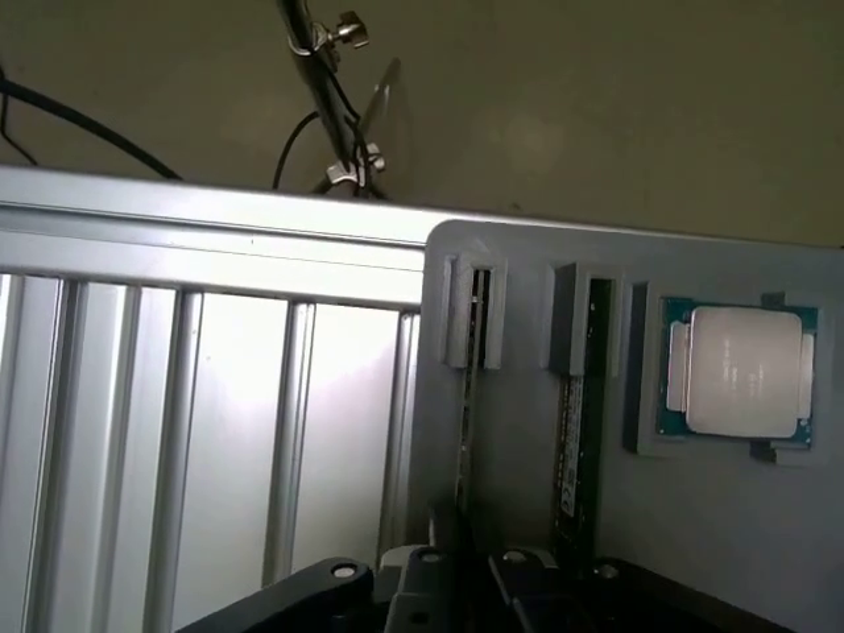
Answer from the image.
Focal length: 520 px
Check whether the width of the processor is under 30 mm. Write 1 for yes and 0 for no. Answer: 0
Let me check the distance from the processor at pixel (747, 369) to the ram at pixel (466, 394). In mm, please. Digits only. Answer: 92
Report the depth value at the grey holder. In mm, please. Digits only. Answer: 178
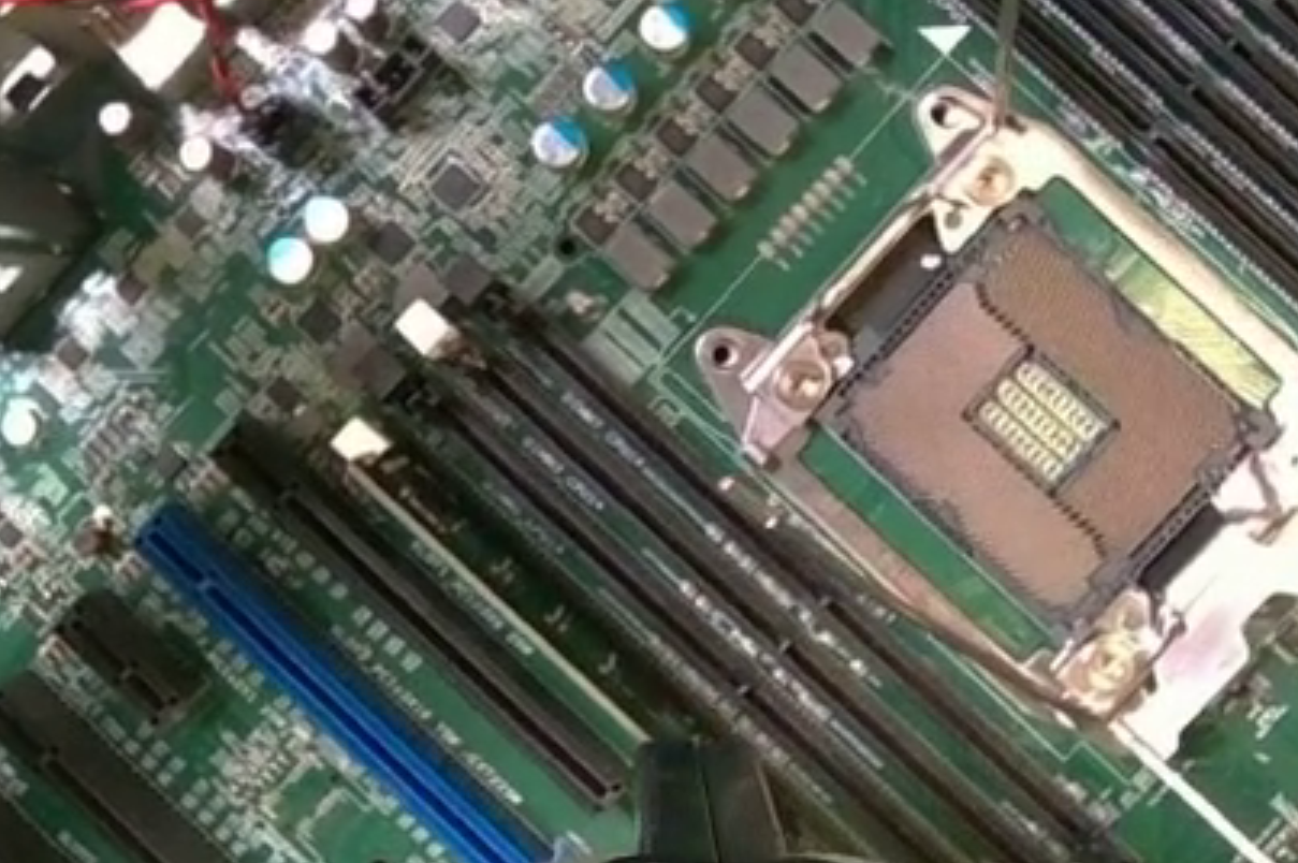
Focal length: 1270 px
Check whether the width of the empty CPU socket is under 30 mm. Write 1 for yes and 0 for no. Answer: 0
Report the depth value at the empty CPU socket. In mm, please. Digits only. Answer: 216
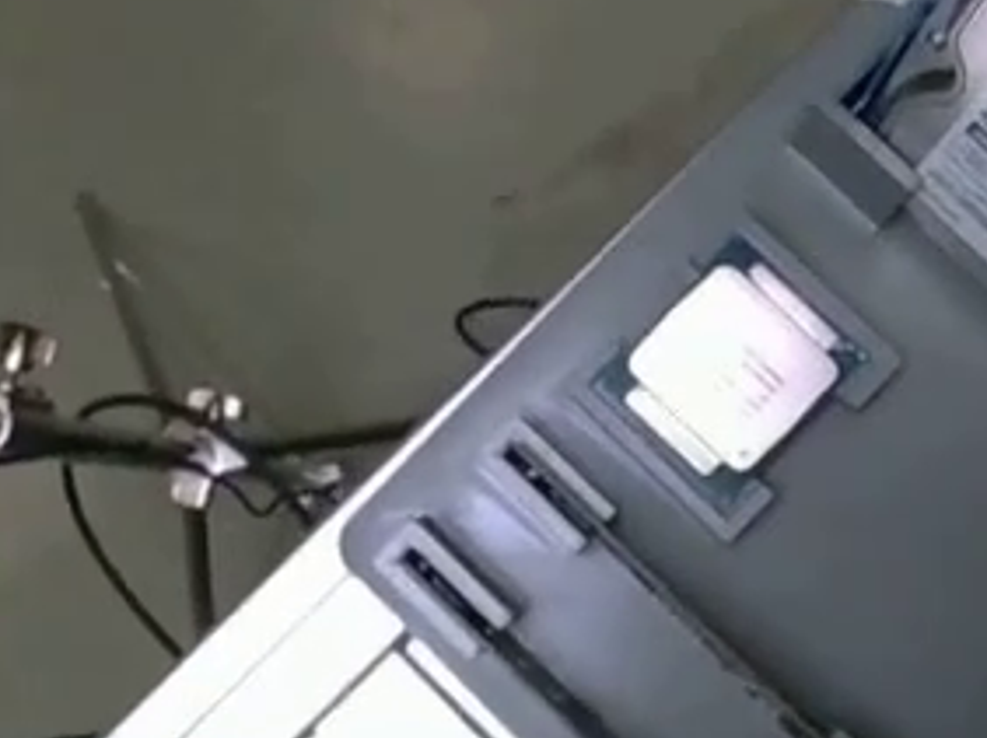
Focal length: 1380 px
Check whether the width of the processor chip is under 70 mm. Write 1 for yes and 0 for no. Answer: 1
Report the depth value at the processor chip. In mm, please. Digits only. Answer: 348
